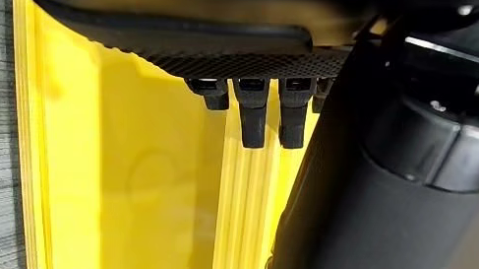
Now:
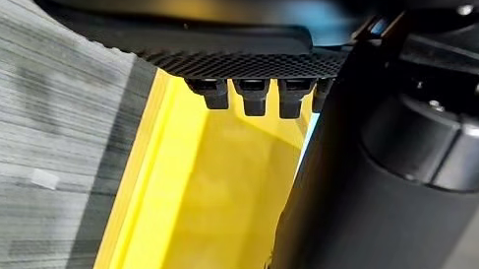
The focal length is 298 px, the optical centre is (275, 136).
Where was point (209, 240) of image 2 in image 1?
[157, 210]
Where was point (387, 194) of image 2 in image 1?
on the gripper
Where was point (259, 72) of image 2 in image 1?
on the gripper
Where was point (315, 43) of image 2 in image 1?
on the gripper
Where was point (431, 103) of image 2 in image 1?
on the gripper
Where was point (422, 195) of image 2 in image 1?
on the gripper
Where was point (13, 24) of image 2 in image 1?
out of view
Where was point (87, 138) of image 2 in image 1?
out of view
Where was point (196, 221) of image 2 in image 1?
[132, 199]
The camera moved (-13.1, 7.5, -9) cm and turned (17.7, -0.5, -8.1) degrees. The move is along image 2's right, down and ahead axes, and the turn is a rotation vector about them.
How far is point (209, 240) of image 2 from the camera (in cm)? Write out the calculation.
Match in image 1: (157, 210)
Lens distortion: small
With the camera's turn undone = (157, 210) rotated by (-17.7, 0.5, 8.1) degrees = (128, 298)
Shift in x = 128 - 209 = -81 px
Pixels from centre = 128 - 275 = -147 px
Depth = (focal length · move right - pixels from centre · move ahead) / shift = (298 · (-13.1) - (-147) · (-9)) / (-81) = (-3903.8 - 1323) / (-81) = -5226.8 / (-81) = 64.5 cm
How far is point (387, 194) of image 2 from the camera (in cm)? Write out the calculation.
Match in image 1: it moves with the camera, so can't triangulate
Depth by eye ≈ 6.2 cm
